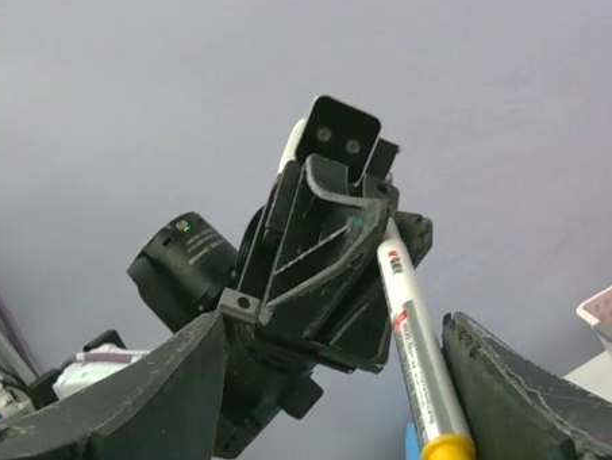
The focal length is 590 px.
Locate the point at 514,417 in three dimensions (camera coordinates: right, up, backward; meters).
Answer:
(0.032, -0.029, -0.087)

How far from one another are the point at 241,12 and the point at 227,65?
6.5 centimetres

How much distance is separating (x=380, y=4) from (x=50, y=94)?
1.384 ft

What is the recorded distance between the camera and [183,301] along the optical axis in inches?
12.57

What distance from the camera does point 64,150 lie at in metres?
0.746

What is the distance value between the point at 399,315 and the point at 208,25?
0.665 metres

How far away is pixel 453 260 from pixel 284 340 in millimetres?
575

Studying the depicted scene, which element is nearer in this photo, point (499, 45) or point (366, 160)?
point (366, 160)

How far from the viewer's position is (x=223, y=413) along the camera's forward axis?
35.4 centimetres

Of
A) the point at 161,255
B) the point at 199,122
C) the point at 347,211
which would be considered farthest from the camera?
the point at 199,122

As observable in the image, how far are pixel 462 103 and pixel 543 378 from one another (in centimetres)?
71.1

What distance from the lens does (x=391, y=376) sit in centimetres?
80.1

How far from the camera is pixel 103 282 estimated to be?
0.768m

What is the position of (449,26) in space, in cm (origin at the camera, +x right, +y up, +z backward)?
(18.5, 26.0, -74.8)

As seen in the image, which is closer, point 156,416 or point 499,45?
point 156,416

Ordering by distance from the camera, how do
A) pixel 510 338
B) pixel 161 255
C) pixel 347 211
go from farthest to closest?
pixel 510 338
pixel 161 255
pixel 347 211

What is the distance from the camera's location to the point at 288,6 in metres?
0.737

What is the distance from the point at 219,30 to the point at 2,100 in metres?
0.278

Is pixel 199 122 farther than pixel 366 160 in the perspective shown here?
Yes

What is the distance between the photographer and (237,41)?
0.739m

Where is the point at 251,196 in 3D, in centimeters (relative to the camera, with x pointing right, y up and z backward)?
(-6.8, 4.2, -76.3)

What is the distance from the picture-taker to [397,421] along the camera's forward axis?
2.655 feet

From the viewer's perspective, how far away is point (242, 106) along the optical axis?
749 mm
